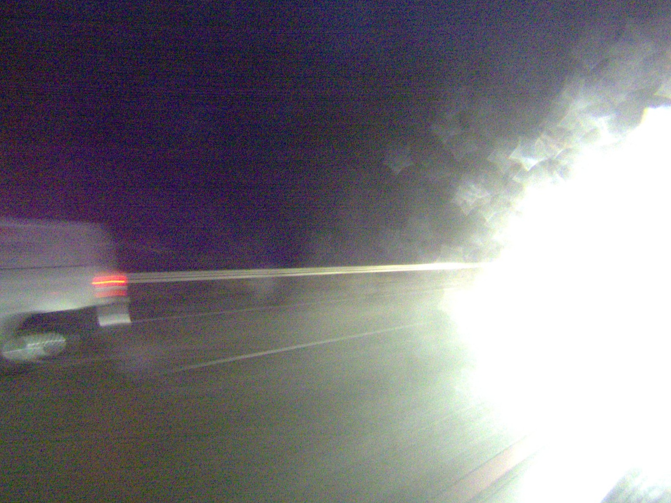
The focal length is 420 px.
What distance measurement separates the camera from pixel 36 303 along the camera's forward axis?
16.1 feet

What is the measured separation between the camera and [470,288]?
53.6 feet

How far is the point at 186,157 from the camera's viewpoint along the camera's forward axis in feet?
108

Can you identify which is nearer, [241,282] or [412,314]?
[412,314]

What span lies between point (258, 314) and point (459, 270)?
2162 cm

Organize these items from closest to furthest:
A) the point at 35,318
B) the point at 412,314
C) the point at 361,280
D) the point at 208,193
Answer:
the point at 35,318 → the point at 412,314 → the point at 361,280 → the point at 208,193

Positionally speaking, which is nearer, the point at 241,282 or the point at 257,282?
the point at 257,282

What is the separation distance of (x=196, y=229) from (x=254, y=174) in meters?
13.4

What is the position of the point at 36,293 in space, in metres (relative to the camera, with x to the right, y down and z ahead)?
(-3.62, 0.50, 4.89)

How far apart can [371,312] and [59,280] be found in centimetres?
641

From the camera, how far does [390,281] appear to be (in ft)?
63.4

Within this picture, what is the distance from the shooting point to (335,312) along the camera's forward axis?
32.7ft

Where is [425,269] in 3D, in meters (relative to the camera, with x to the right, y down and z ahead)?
(5.63, 1.12, 26.39)

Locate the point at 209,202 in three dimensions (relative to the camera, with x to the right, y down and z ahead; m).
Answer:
(-7.19, -2.67, 23.50)

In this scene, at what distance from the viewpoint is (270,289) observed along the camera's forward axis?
1506cm

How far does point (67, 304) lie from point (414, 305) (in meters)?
8.21

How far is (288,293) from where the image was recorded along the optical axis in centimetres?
1397

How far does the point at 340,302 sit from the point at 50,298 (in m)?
7.54

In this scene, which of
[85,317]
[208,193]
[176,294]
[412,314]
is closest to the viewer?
[85,317]

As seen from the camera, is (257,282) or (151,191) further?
(151,191)

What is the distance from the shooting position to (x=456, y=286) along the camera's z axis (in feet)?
55.5

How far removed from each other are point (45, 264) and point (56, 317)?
66cm

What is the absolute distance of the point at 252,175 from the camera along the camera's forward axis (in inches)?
1369
